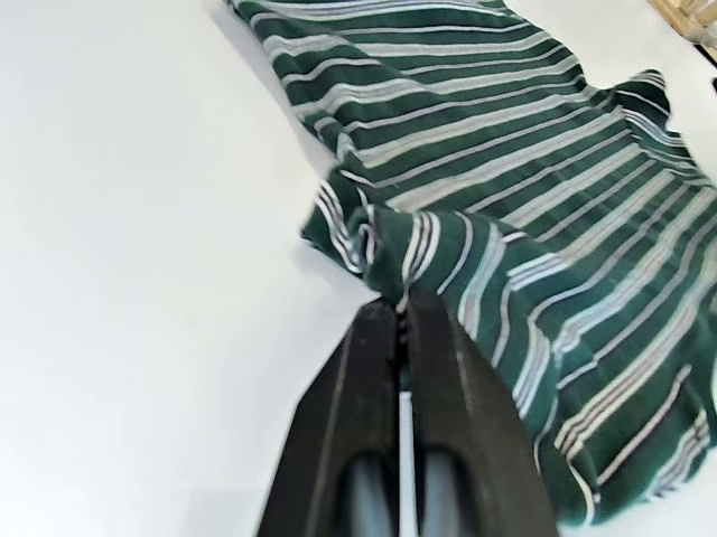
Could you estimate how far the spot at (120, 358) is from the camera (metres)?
0.114 m
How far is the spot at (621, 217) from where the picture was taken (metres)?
0.246 m
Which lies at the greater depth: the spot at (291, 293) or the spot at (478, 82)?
The spot at (478, 82)
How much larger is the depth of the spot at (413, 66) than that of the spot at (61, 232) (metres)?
0.124 m
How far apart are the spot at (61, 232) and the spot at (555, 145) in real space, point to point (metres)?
0.301 m
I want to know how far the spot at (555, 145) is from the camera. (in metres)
0.259 m
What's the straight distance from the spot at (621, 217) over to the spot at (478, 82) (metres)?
0.146 m
